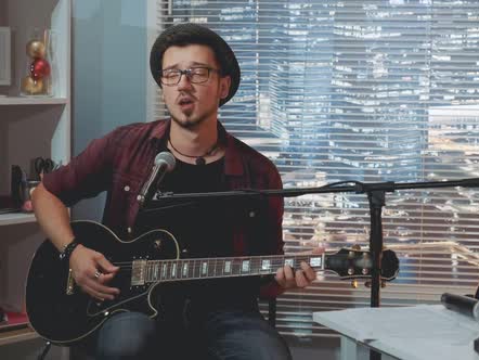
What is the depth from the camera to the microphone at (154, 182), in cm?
251.8
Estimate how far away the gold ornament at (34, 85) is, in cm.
327.3
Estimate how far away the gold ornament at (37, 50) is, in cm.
326.2
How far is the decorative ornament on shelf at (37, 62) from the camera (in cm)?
327.5
